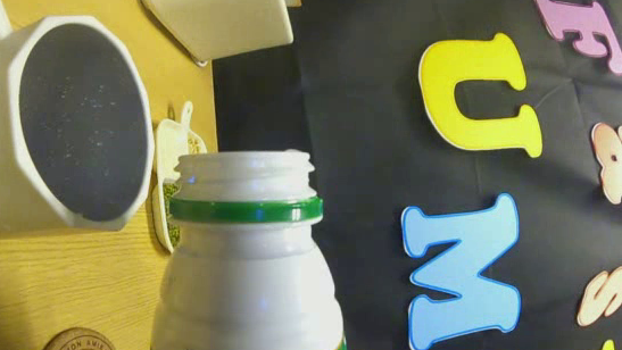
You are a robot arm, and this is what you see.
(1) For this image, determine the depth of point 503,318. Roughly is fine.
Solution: 27 inches
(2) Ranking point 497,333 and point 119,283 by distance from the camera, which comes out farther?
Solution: point 497,333
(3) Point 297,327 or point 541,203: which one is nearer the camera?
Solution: point 297,327
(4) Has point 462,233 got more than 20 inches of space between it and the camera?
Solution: yes
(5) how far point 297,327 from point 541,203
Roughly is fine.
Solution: 32 inches
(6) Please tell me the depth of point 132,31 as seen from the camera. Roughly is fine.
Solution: 14 inches
